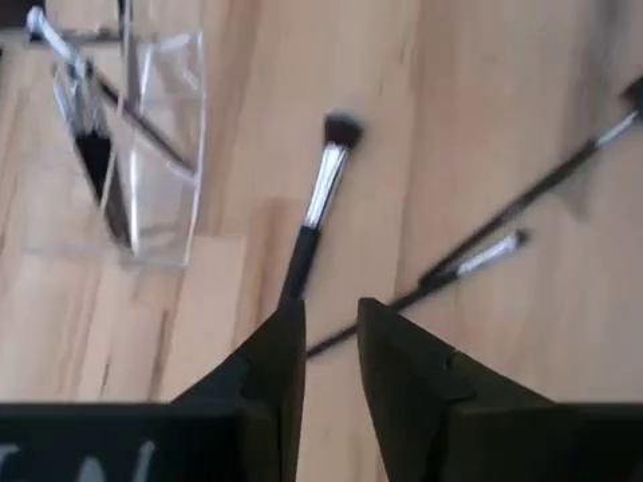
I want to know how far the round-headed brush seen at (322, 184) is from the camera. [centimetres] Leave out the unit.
24.8
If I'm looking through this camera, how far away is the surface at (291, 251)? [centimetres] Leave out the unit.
25.2
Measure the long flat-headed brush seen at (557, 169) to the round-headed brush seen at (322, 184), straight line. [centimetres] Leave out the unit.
11.8
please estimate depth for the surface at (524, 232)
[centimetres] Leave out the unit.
21.8
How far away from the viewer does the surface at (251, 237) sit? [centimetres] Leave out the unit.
26.2
